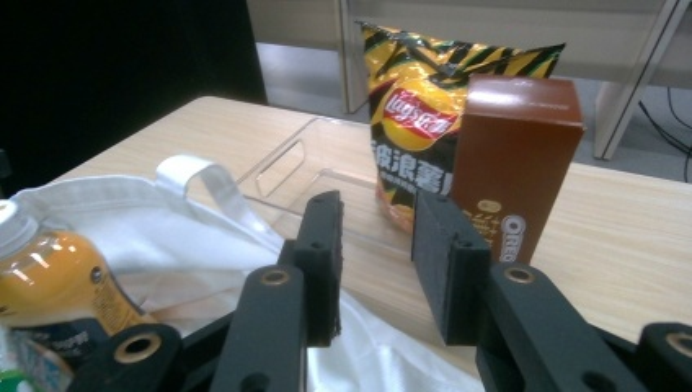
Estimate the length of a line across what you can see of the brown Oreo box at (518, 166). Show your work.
Actual size ≈ 5.3 cm
Opposite edges: (456, 154), (566, 177)
Size in the image = √((566 − 456)² + (177 − 154)²) = 112 px
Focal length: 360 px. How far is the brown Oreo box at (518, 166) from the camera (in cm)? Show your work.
Distance = focal length × actual size / size in the image = 360 × 5.3 / 112 = 17.0 cm
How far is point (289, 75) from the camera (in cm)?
232.9
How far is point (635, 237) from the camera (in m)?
0.345
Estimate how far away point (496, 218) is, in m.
0.201
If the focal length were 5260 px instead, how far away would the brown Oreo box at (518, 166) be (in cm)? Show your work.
Distance = focal length × actual size / size in the image = 5260 × 5.3 / 112 = 248.9 cm
